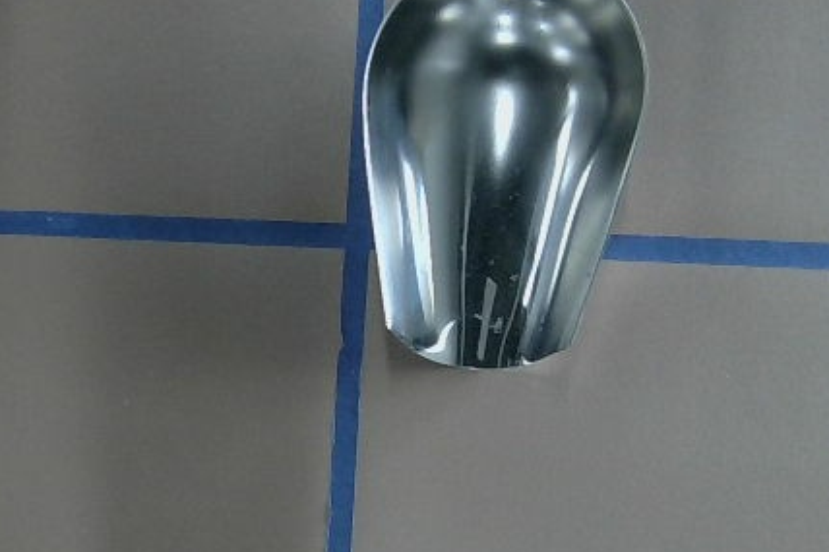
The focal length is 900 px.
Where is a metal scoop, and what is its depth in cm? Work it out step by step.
Location: (506, 70)
Opposite edges: (365, 132), (636, 132)
Apparent size = 636 - 365 = 271 px
Physical size ≈ 9.5 cm
Distance = focal length · physical size / apparent size = 900 · 9.5 / 271 = 31.5 cm
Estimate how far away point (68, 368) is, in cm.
36.6
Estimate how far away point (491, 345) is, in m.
0.335
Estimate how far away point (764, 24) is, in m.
0.341
